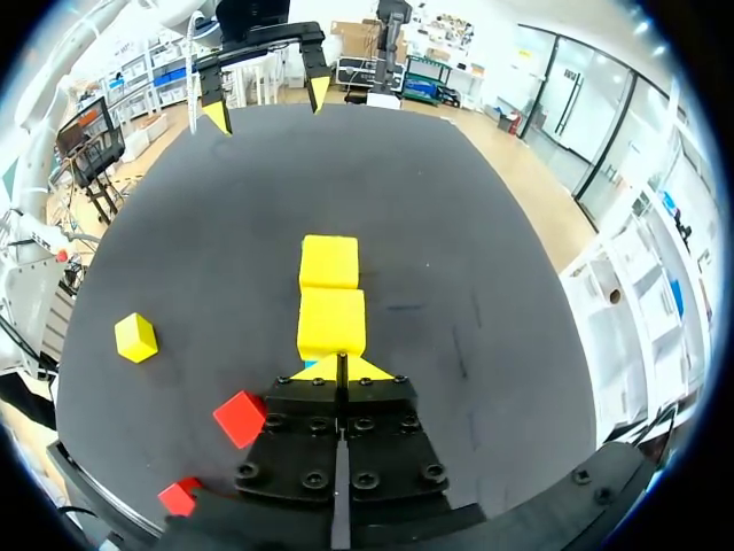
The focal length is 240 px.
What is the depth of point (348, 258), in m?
0.128
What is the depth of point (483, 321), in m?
0.209
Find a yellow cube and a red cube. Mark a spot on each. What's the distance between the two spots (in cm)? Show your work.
Yellow cube: pixel (329, 257), depth ≈ 12.7 cm
Red cube: pixel (241, 416), depth ≈ 12.3 cm
Gap across the image ≈ 11.7 cm
Depth gap = 12.7 - 12.3 = 0.4 cm
Straight-line distance = √(gap across the image² + depth gap²) = √(11.7² + 0.4²) = 11.7 cm
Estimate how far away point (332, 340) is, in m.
0.104
